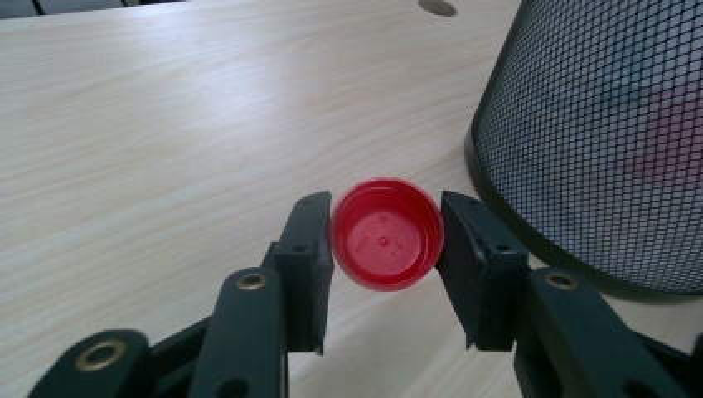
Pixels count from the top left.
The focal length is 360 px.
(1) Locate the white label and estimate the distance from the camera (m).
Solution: I don't see the white label anywhere in the frame.
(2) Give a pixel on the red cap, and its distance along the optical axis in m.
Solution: [385, 232], 0.095 meters
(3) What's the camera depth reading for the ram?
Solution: The camera can't see the ram from here.
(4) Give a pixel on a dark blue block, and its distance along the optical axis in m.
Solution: No dark blue block in view, so I can't say.
